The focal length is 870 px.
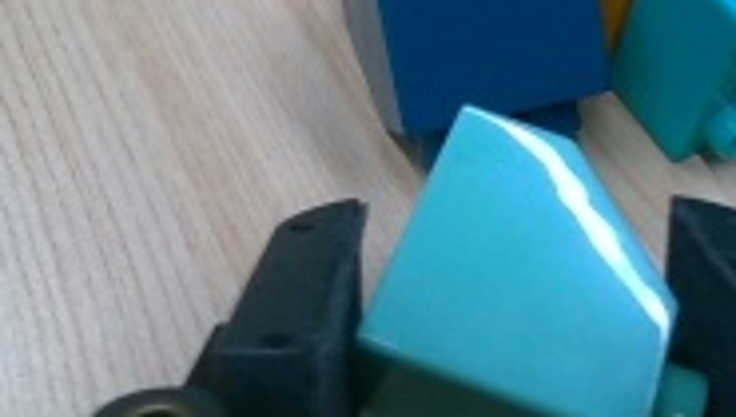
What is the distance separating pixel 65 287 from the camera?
12.2cm

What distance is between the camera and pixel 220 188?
0.130 meters

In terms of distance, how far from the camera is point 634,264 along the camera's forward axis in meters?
0.073

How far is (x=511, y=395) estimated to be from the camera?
0.067m

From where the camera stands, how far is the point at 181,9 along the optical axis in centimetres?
14.9

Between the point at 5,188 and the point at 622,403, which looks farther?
the point at 5,188

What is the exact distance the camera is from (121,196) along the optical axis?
12.9 centimetres

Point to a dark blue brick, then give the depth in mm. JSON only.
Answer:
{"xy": [479, 5], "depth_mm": 118}

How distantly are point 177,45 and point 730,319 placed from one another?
10.1 centimetres

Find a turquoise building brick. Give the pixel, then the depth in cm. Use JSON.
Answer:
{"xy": [519, 307], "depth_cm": 7.0}

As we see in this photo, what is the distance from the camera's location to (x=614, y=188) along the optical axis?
0.423 ft

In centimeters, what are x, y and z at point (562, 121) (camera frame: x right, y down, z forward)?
(2.9, -1.3, 12.6)

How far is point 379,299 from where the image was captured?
2.80 inches

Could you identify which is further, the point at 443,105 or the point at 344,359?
the point at 443,105

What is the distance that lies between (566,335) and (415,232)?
0.051 ft

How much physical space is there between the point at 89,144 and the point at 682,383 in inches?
3.79

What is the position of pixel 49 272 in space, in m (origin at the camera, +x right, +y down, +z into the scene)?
(-0.043, 0.009, 0.123)

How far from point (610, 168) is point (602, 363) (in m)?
0.068
